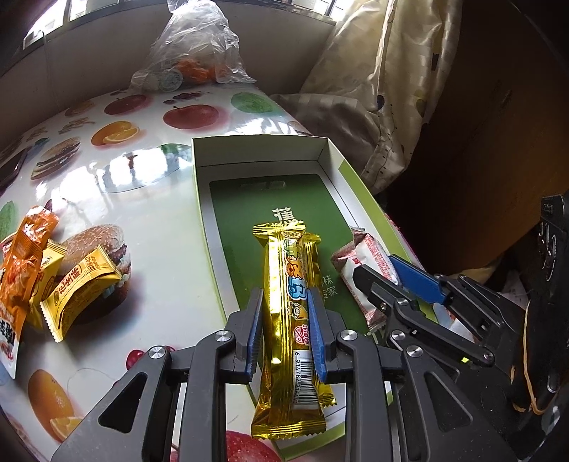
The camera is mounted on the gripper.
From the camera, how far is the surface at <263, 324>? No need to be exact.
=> 102 millimetres.
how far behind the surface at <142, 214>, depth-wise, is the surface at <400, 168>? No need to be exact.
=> 338 millimetres.
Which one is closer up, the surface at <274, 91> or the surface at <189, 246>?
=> The surface at <189, 246>.
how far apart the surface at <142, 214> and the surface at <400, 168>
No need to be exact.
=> 571 millimetres.
